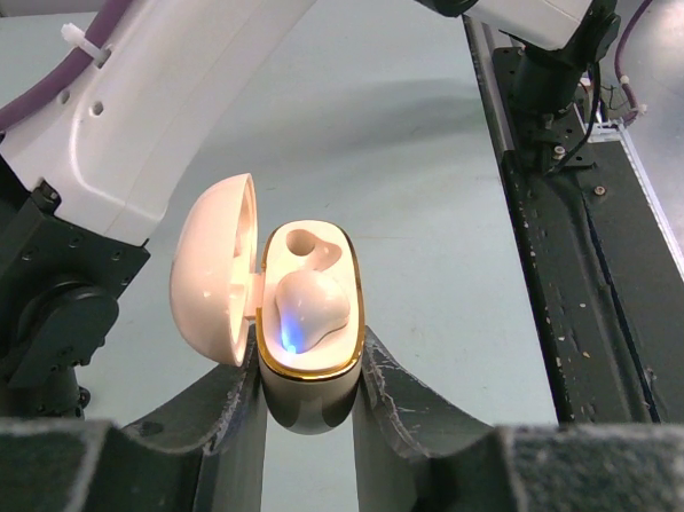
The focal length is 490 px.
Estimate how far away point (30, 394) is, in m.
0.241
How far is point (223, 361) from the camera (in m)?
0.097
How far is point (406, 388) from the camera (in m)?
0.096
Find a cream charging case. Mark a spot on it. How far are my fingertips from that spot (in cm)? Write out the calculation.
Where the fingertips would meet: at (314, 338), depth: about 14.9 cm
Cream charging case: at (307, 280), depth: about 10.2 cm
Forward = object depth - fingertip depth = 10.2 - 14.9 = -4.7 cm
Right of the fingertips: about -0.1 cm
Down from the fingertips: about -1.8 cm
Total distance = sqrt(forward^2 + right^2 + down^2) = sqrt((-4.7)^2 + (-0.1)^2 + (-1.8)^2) = 5.0 cm
